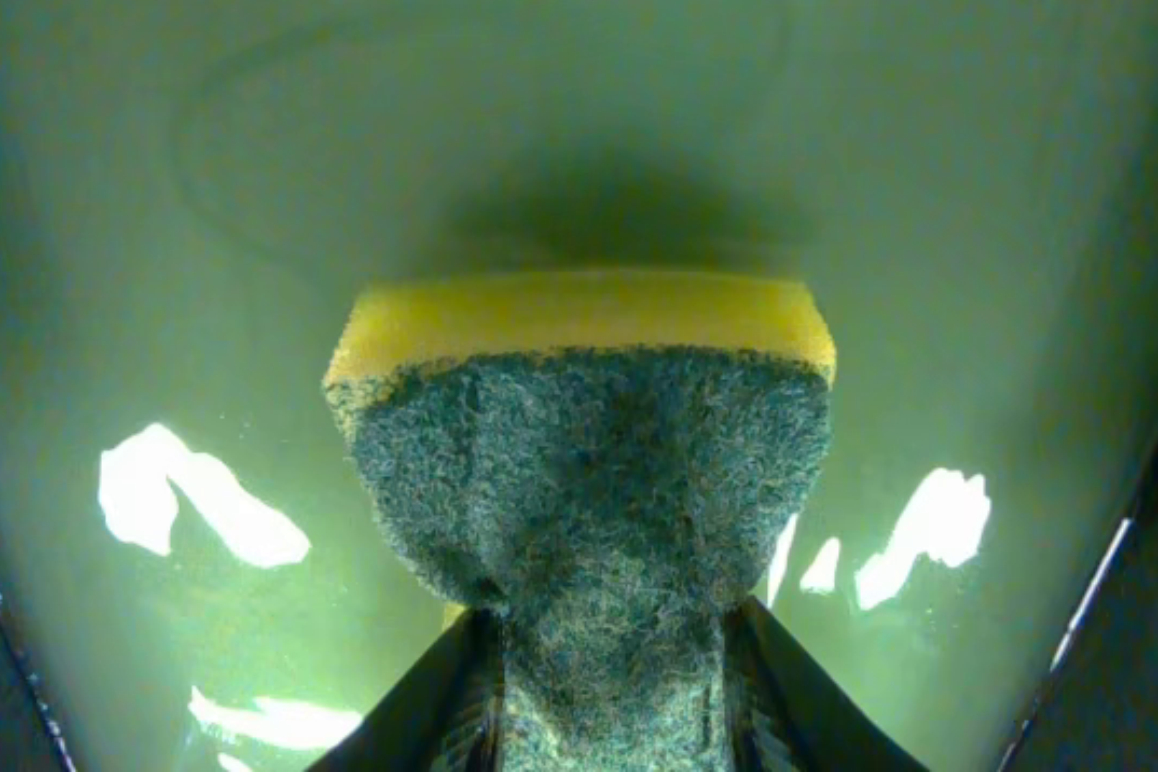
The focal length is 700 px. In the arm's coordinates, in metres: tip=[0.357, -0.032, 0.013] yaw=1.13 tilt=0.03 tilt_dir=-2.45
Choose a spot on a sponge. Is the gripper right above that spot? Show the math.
Sponge: pixel (583, 408)
Where the gripper would land: (614, 633)
Gap right in the image ≈ -0.003 m
Gap up in the image ≈ 0.039 m
Image right, in the arm's axes = (cos(yaw), sin(yaw)) = (cos(1.13), sin(1.13)) = (0.427, 0.904)
Image up, in the arm's axes = (-sin(yaw), cos(yaw)) = (-0.904, 0.427)
Move = gap right × image right + gap up × image up = -0.003 × (0.427, 0.904) + 0.039 × (-0.904, 0.427) = (-0.037, 0.014) m
Goal = tip + move = (0.357, -0.032) + (-0.037, 0.014) = (0.320, -0.018) m
Length of the move = √((-0.037)² + 0.014²) = 0.040 m
Lined up (within 0.02 m)? 0.040 ≥ 0.02, so no
